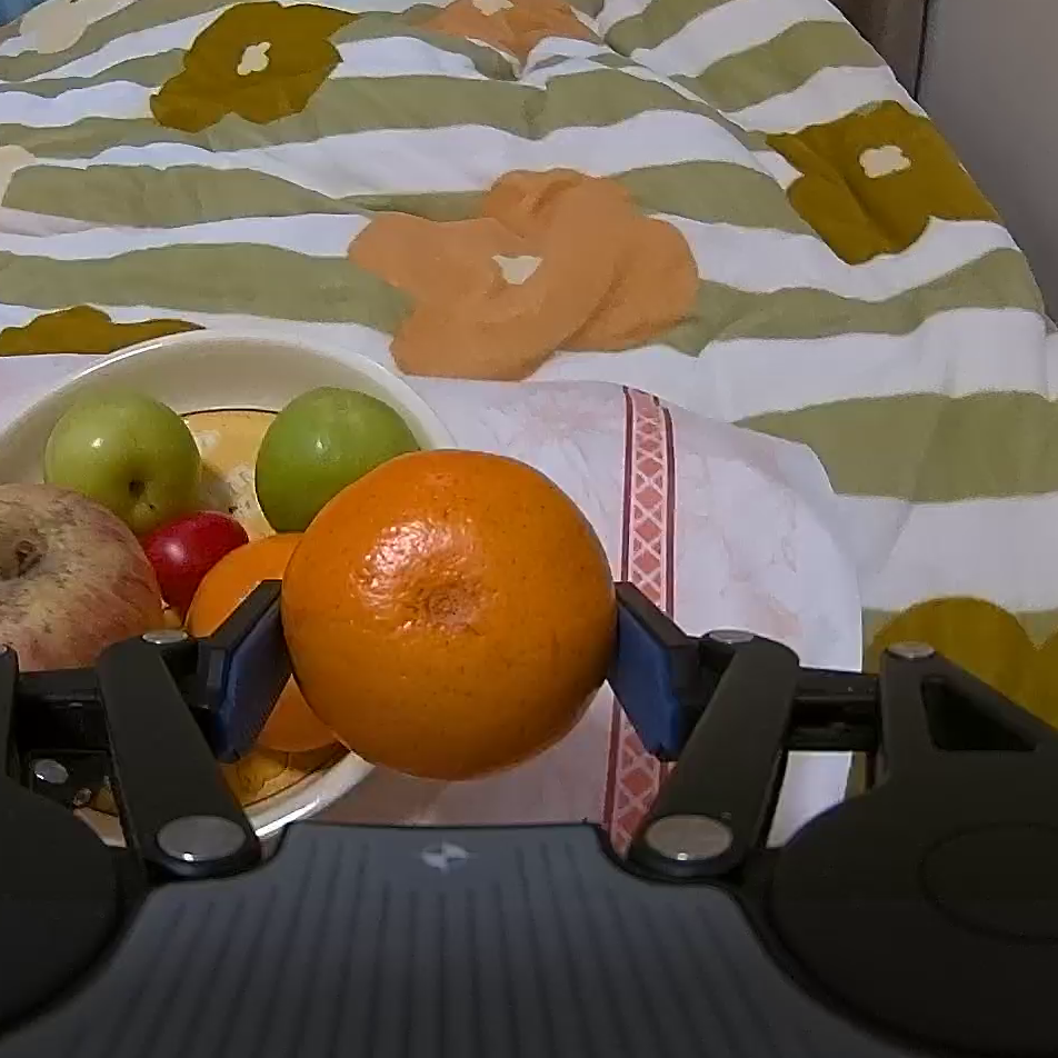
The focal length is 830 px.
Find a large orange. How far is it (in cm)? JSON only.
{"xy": [447, 614], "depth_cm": 11.0}
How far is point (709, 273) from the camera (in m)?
0.603
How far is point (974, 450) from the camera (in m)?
0.442
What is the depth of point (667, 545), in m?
0.261
